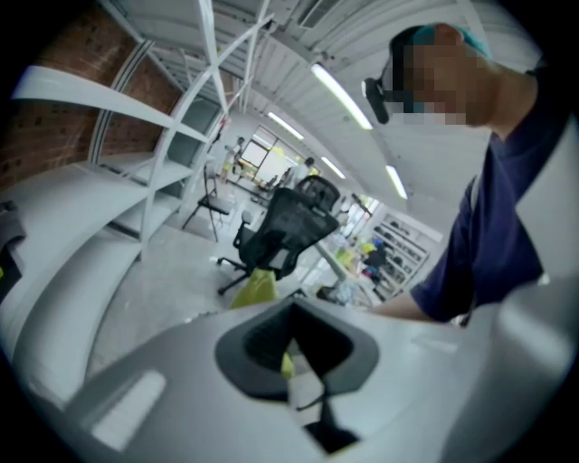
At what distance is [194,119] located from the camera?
3.613 feet

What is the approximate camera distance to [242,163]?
419.0 cm

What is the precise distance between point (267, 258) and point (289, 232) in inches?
9.21

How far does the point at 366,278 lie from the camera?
3.401 ft

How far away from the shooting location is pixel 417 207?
2932 mm

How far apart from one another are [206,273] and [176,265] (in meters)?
0.26

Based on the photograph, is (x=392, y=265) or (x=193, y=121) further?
(x=392, y=265)

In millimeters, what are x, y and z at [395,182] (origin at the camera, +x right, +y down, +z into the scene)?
(2212, -1049, 2366)

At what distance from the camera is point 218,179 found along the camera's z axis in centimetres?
372.7

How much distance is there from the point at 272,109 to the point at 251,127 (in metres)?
1.16

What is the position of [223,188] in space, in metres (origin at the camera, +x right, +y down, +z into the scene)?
(-1.864, -1.216, 3.504)

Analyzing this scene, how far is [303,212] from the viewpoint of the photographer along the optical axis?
2.598ft

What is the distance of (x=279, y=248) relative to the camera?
0.91 m

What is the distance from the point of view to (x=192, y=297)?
0.81 m

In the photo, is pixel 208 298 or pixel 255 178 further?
pixel 255 178

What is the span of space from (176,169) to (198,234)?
0.75 metres

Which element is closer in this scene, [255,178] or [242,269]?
[242,269]
